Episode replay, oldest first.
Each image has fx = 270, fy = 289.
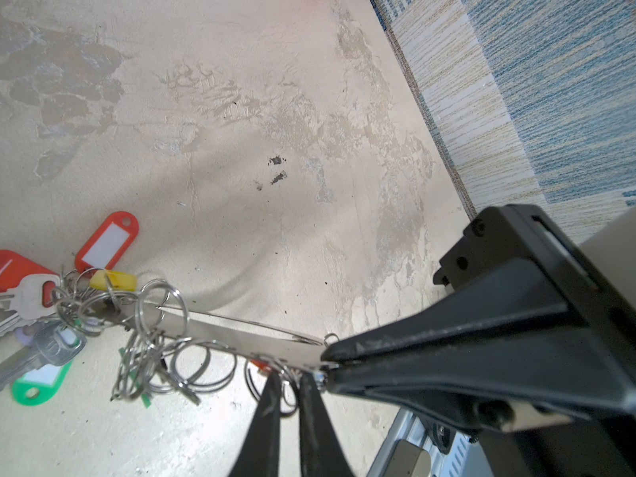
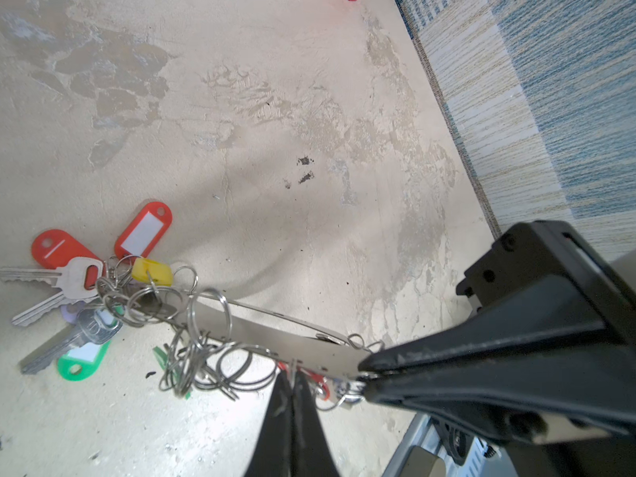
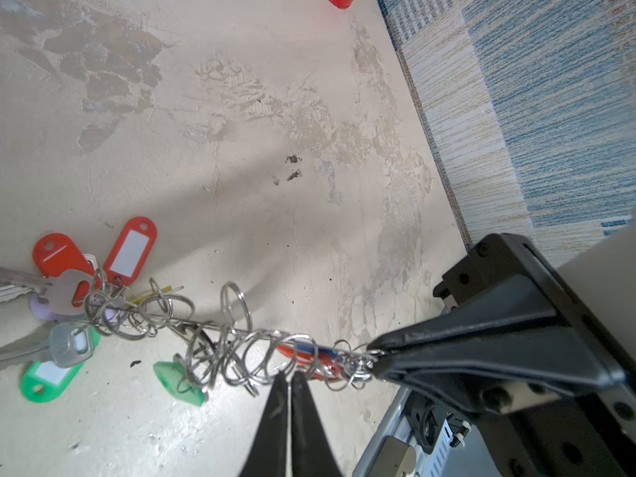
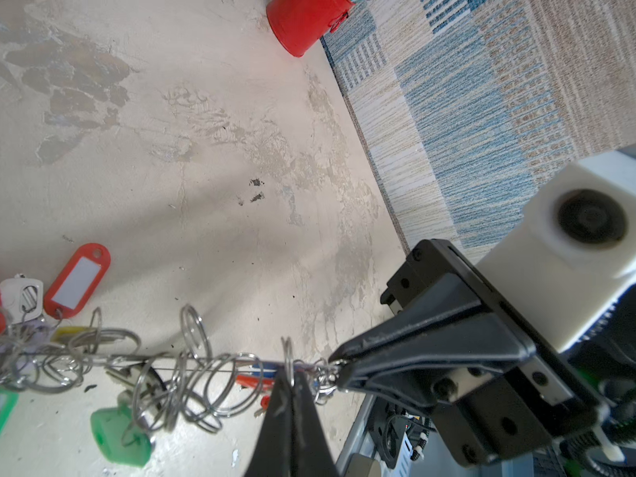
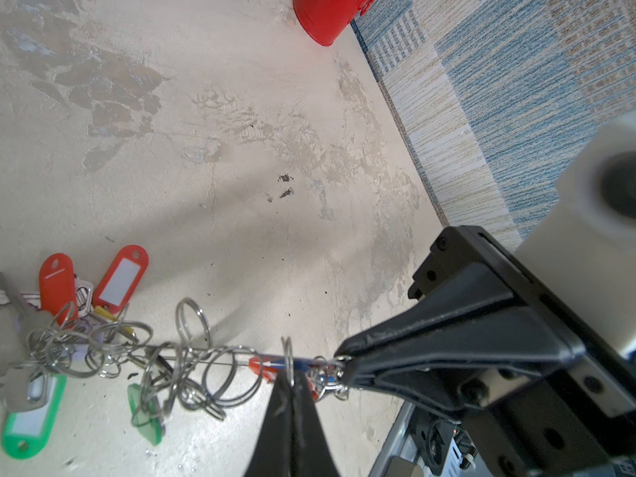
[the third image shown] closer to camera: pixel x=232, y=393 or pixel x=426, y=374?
Pixel x=426, y=374
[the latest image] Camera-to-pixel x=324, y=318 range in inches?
12.1 inches
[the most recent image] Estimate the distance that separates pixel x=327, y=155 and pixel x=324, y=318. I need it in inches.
8.4 inches
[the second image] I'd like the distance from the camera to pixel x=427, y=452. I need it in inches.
12.5 inches
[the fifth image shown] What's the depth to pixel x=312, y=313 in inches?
11.7 inches
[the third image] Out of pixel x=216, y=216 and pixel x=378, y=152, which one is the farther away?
Pixel x=378, y=152
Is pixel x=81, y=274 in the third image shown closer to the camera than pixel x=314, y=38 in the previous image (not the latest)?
Yes
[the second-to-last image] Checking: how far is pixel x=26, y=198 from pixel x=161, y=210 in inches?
3.3 inches
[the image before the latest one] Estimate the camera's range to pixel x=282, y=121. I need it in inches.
15.3 inches
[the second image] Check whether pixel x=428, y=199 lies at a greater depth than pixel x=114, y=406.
Yes
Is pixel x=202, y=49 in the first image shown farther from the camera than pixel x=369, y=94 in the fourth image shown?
No
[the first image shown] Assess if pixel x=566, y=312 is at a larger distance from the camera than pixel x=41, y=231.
No
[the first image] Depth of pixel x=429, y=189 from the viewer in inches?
19.0 inches
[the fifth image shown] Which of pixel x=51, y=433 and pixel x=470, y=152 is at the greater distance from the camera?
Pixel x=470, y=152
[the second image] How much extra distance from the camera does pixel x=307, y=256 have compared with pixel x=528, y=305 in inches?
6.8 inches
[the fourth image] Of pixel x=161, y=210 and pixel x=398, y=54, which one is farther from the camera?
Pixel x=398, y=54
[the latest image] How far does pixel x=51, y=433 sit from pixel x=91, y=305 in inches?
2.7 inches
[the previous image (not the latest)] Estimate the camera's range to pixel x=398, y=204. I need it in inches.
26.6 inches
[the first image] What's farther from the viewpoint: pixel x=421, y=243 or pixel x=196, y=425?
Pixel x=421, y=243
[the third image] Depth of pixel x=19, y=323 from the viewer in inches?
5.4 inches
